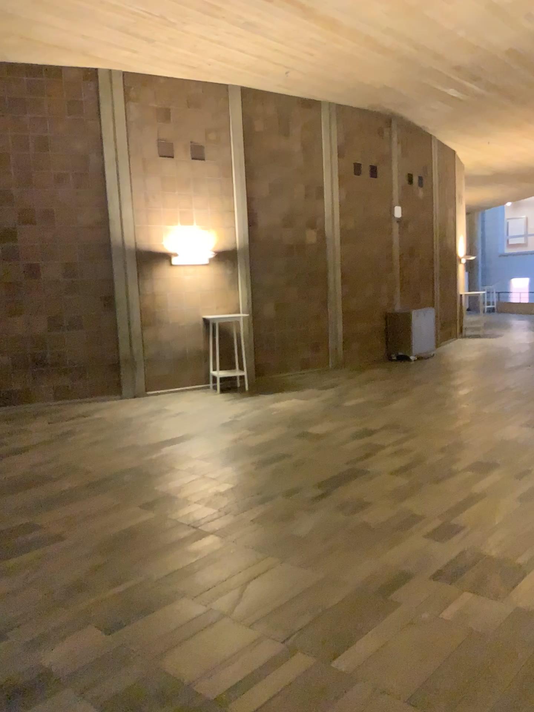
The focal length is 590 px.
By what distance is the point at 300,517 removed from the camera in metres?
3.98

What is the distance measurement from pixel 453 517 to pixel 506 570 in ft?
2.38

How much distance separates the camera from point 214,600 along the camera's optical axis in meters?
2.98

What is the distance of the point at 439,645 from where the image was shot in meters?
2.54

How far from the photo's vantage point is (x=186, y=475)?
4.97 meters

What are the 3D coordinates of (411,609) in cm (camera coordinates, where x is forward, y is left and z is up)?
(283, -69, -124)

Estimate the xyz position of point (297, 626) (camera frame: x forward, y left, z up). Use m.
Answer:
(2.72, -0.15, -1.27)

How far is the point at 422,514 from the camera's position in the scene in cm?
394

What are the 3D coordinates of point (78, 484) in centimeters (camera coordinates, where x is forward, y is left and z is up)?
(490, 155, -112)

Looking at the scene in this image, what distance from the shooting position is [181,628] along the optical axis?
275 cm

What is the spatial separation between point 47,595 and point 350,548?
1691mm

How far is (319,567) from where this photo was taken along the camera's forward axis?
10.8 feet

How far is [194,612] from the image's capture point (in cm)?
288

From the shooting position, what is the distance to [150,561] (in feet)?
11.3
